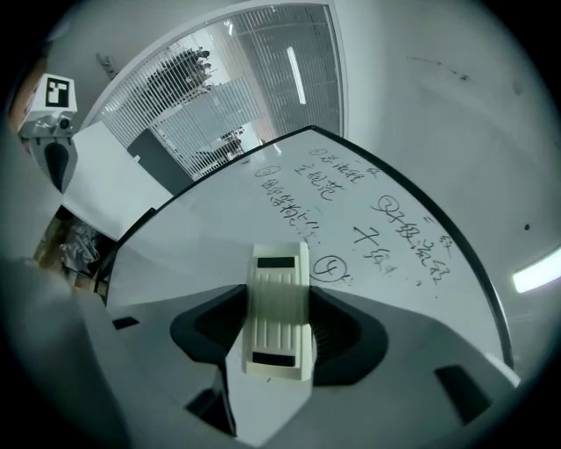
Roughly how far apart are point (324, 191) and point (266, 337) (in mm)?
180

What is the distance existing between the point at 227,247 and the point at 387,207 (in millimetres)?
221

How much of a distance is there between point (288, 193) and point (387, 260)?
15.5cm

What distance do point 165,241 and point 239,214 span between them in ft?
0.653

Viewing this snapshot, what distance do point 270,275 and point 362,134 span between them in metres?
1.636

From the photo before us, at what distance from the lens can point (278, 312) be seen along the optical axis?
0.289 ft

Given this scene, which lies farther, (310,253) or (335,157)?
(335,157)

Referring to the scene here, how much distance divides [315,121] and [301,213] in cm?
114.6

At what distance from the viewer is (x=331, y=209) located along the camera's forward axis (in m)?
0.164

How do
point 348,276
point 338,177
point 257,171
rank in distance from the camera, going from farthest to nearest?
point 257,171, point 338,177, point 348,276

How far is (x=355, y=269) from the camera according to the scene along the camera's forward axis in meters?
0.118

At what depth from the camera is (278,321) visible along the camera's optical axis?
0.085 metres

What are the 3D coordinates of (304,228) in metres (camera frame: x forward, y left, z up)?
(0.160, -0.029, -0.007)

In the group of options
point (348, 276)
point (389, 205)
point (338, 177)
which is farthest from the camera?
point (338, 177)

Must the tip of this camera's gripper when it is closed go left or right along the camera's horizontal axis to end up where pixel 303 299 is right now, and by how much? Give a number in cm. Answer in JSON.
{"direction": "right", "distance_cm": 2.4}

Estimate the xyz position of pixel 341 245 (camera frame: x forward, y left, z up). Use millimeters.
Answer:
(135, -66, -25)

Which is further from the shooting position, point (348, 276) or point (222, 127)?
point (222, 127)

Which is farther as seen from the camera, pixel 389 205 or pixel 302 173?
pixel 302 173

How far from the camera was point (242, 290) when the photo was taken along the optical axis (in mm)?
88

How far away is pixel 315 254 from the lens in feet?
0.456

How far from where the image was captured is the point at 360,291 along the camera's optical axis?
10.6cm

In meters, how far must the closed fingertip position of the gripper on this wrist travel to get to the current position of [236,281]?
0.064

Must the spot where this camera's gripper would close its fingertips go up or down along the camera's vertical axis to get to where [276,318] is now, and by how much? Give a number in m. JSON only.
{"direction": "down", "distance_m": 0.018}

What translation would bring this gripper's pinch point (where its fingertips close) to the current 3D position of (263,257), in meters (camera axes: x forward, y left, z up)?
(0.000, 0.008, 0.024)

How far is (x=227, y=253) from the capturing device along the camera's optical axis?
0.173m

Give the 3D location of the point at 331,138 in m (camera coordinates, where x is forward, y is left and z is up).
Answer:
(0.259, -0.114, 0.191)

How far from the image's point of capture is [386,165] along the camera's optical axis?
0.173 meters
